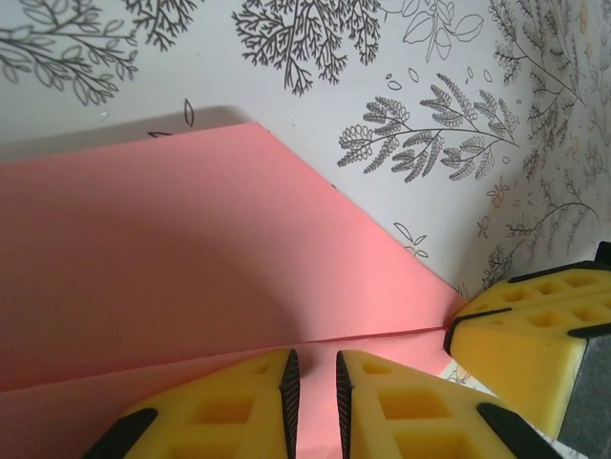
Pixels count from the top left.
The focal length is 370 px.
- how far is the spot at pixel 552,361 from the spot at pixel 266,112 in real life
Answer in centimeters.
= 11.0
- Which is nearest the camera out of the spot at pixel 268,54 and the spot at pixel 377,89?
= spot at pixel 268,54
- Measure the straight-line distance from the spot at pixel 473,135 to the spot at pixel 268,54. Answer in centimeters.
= 9.2
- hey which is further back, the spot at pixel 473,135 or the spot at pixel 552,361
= spot at pixel 473,135
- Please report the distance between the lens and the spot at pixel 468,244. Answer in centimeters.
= 14.7
